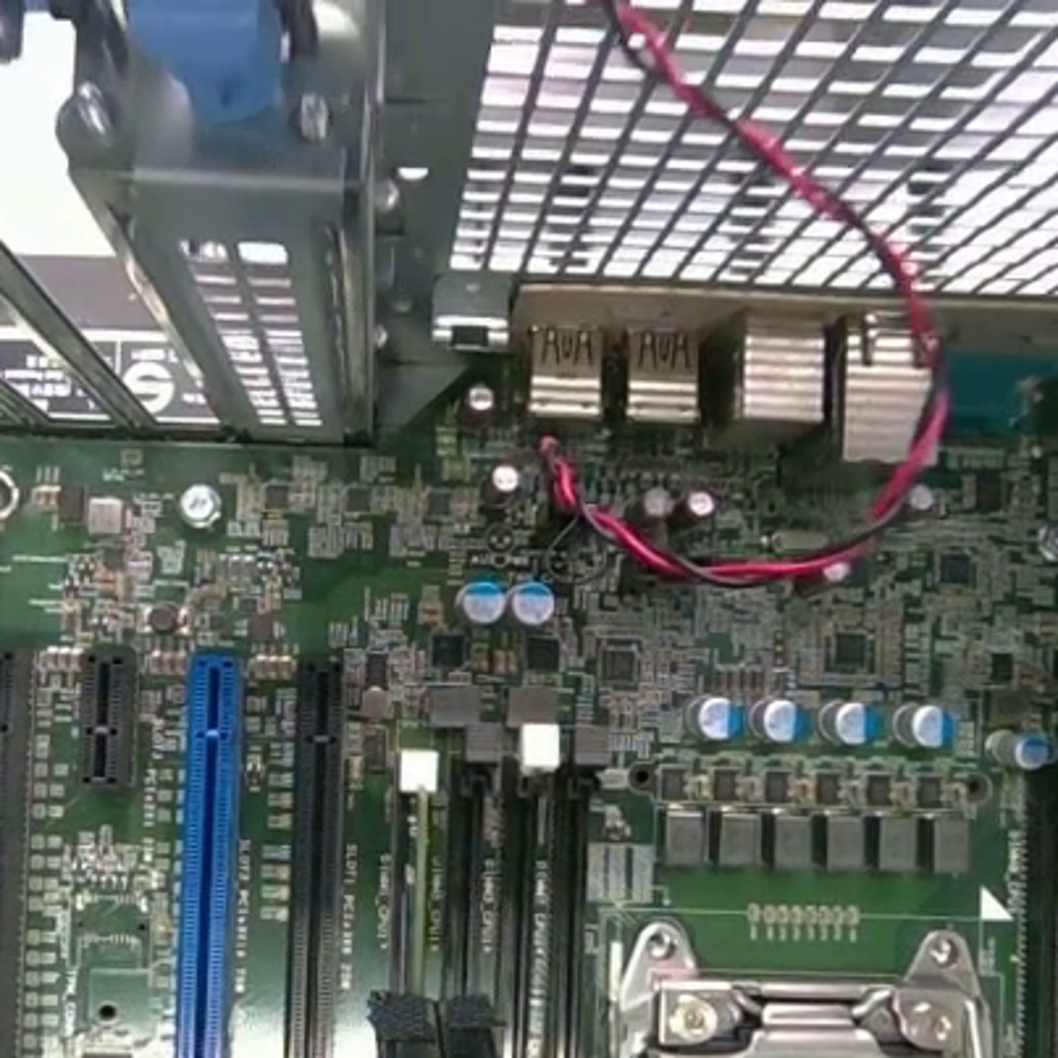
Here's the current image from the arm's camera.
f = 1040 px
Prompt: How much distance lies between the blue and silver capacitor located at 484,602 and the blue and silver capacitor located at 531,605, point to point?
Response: 0.9 cm.

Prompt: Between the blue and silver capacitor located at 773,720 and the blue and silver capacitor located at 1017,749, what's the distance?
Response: 4.8 cm.

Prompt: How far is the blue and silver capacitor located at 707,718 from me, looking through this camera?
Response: 19.8 cm.

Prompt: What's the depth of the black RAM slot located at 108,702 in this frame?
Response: 19.6 cm.

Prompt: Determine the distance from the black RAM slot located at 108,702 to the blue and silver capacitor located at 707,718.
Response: 11.4 cm.

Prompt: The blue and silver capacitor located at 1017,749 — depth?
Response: 19.7 cm.

